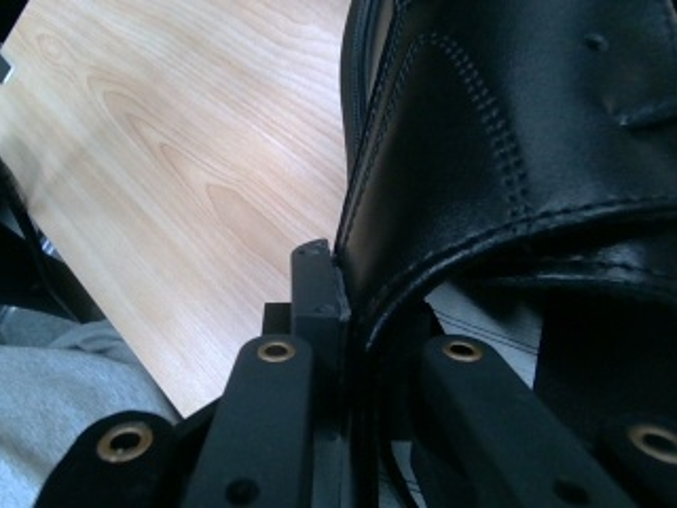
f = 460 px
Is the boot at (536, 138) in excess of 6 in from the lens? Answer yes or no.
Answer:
no
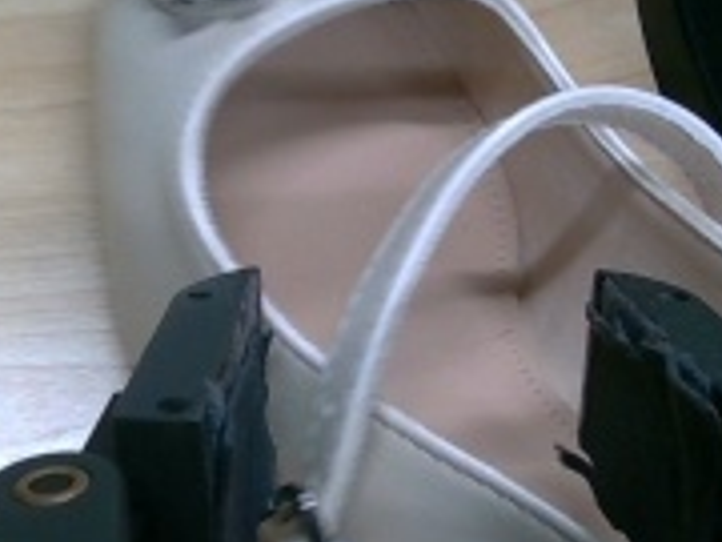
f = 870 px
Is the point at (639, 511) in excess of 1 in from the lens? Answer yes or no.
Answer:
yes
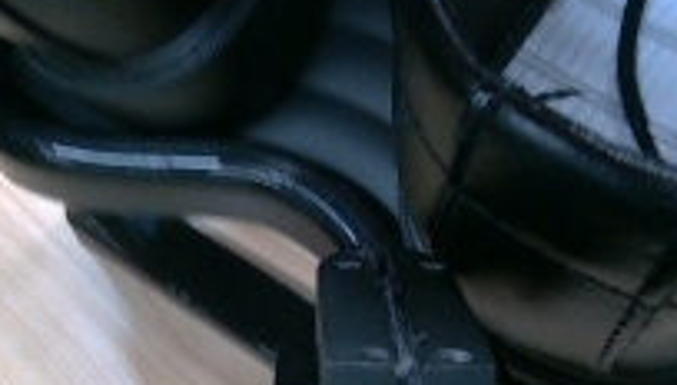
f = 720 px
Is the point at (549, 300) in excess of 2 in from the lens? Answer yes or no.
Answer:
yes
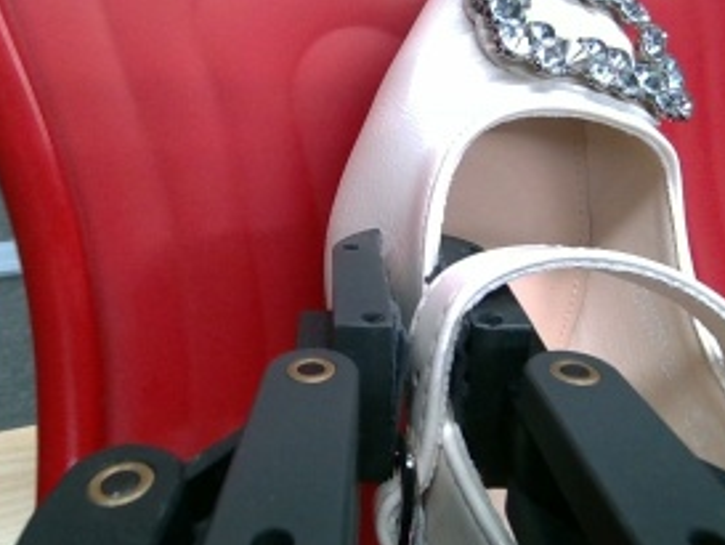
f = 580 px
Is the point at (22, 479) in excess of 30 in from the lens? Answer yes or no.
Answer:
no
